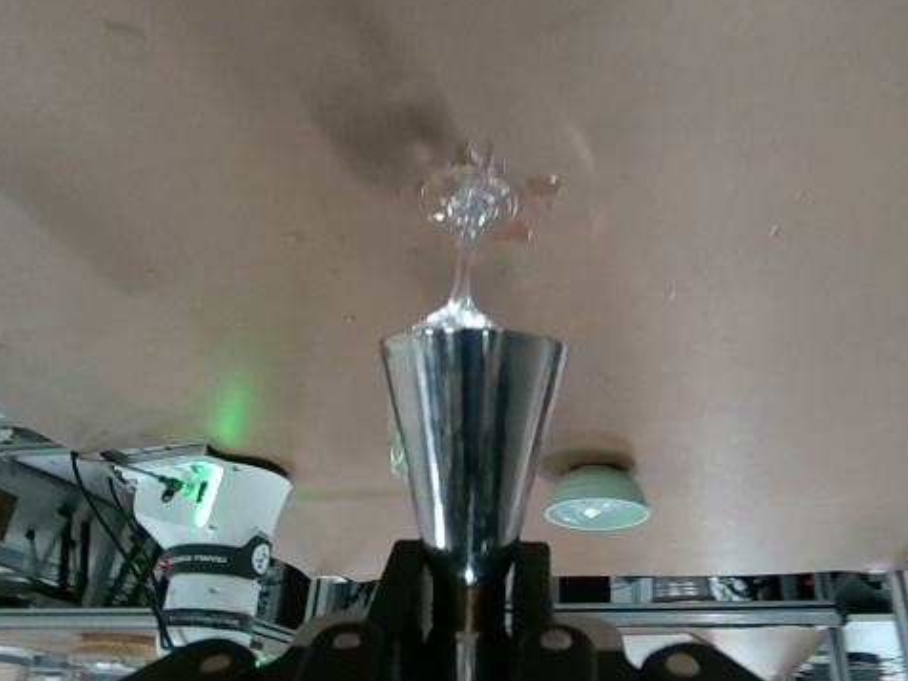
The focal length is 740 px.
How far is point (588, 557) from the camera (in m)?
1.399
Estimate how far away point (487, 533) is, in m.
0.148
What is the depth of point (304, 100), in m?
0.436
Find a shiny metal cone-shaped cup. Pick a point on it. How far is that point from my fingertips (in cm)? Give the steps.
Where the fingertips would meet: pixel (469, 613), depth ≈ 16.4 cm
Shiny metal cone-shaped cup: pixel (474, 392), depth ≈ 14.5 cm
Forward = object depth − fingertip depth = 14.5 − 16.4 = -1.9 cm
Right of the fingertips ≈ 0.2 cm
Down from the fingertips ≈ -5.1 cm
Total distance = √(forward² + right² + down²) = √((-1.9)² + 0.2² + (-5.1)²) = 5.4 cm
